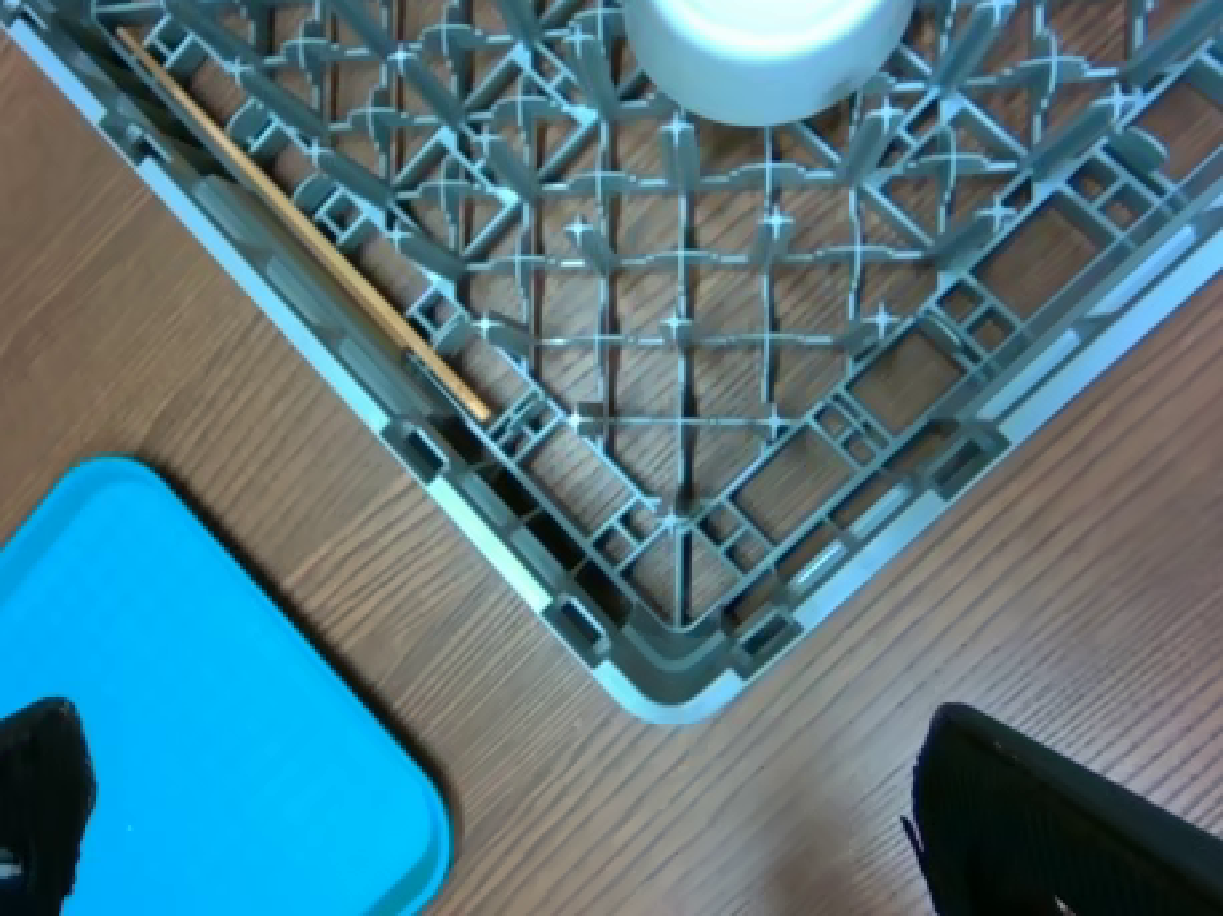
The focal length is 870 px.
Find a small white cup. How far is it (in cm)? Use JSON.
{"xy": [759, 30], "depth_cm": 31.5}
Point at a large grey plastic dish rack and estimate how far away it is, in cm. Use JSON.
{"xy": [676, 639], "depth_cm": 38.9}
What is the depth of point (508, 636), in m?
0.44
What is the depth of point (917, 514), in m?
0.30
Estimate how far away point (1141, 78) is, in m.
0.35
